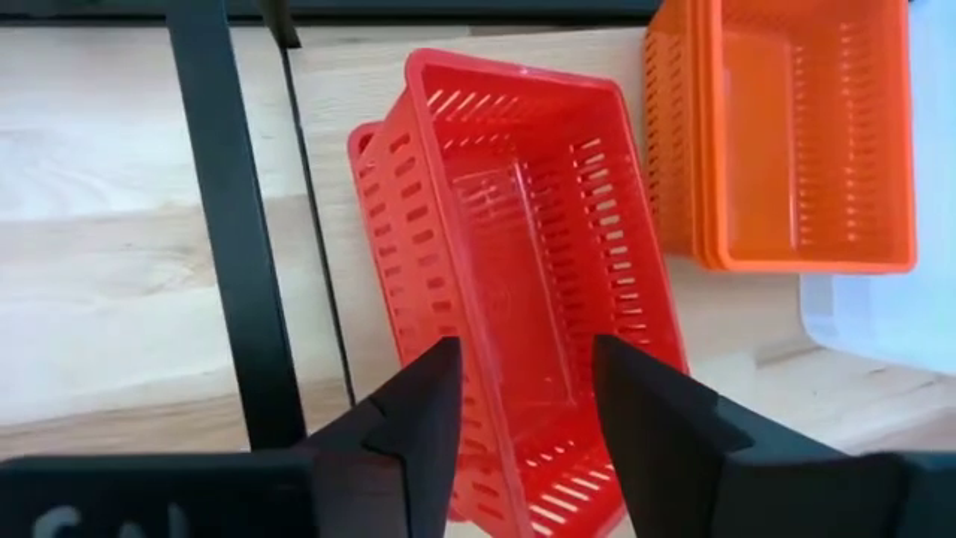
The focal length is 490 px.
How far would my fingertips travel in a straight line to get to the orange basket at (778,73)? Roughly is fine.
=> around 30 centimeters
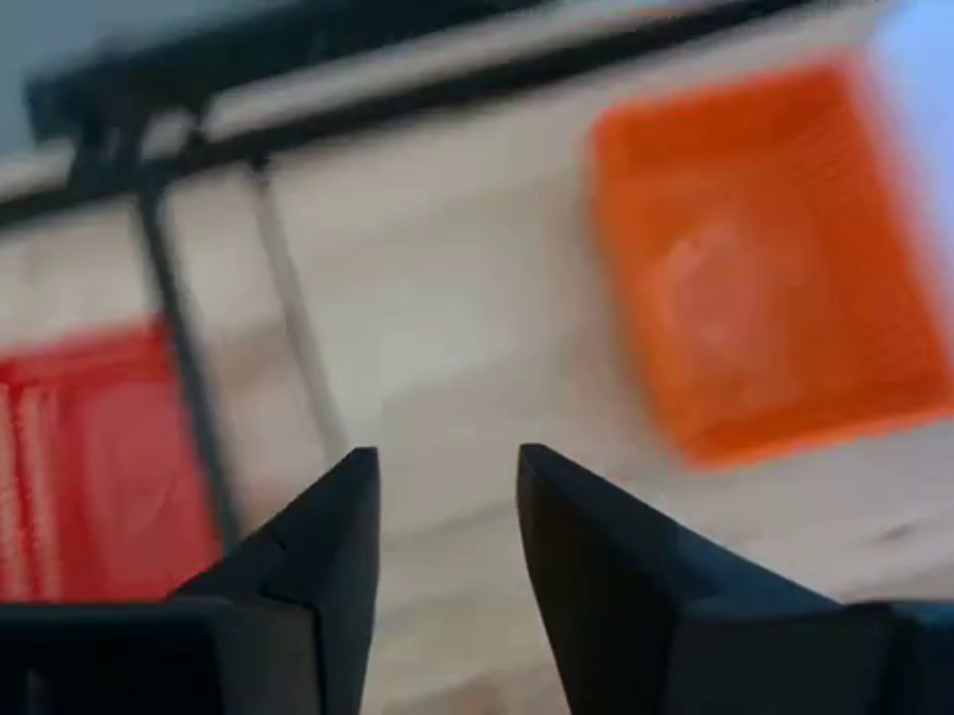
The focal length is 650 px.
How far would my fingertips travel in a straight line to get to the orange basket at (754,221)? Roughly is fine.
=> around 28 centimeters
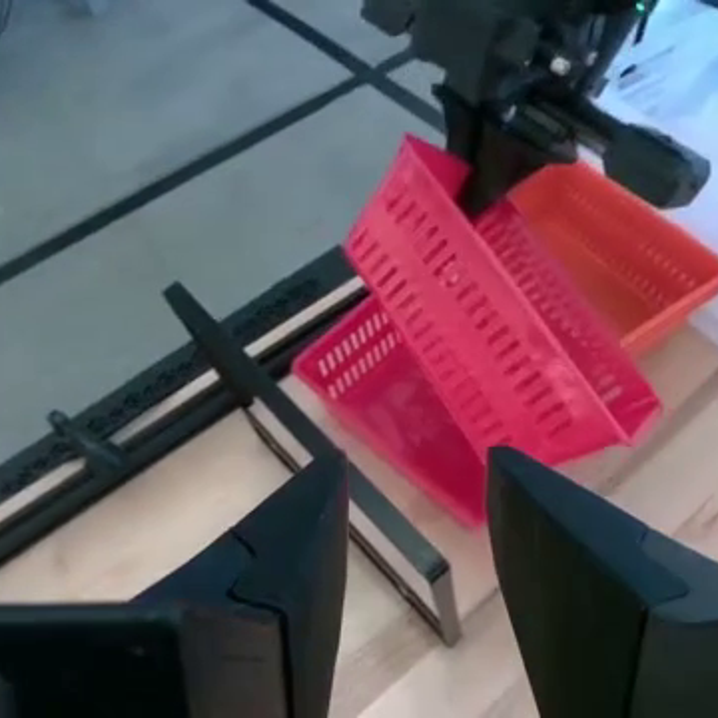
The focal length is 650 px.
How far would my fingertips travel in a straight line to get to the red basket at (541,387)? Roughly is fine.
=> around 16 centimeters
